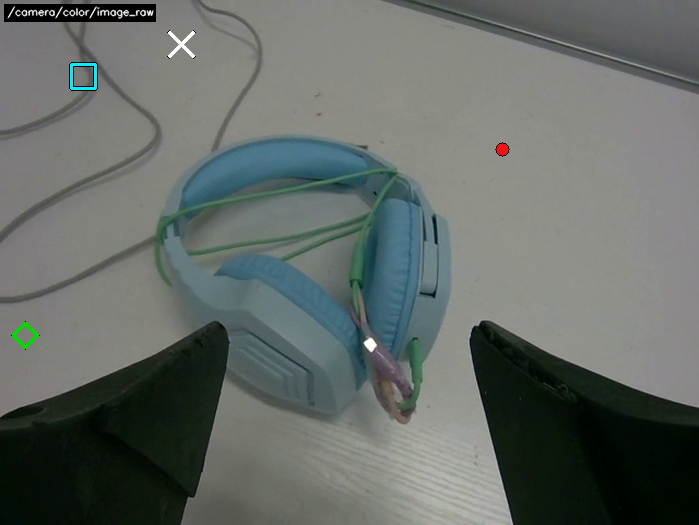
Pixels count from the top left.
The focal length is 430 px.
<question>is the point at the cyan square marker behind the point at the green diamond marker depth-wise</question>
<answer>Yes.</answer>
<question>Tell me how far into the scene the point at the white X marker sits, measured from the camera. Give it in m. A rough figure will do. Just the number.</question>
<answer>0.46</answer>
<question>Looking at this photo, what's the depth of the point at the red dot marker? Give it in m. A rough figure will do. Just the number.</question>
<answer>0.42</answer>
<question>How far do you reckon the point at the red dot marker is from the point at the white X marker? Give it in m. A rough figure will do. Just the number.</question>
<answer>0.36</answer>
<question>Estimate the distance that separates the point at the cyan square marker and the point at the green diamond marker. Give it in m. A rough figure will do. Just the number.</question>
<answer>0.27</answer>
